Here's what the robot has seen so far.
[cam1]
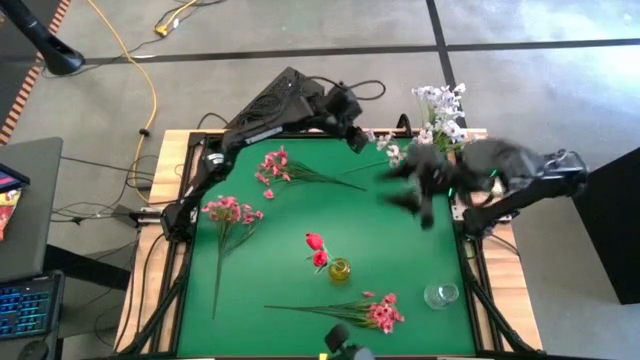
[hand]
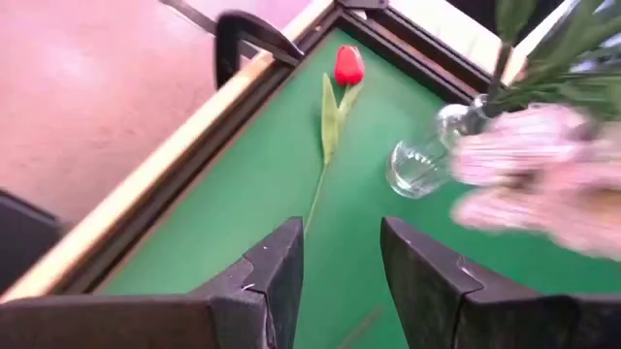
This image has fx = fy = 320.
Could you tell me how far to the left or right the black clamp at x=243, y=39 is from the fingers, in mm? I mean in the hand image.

Left: 89 mm

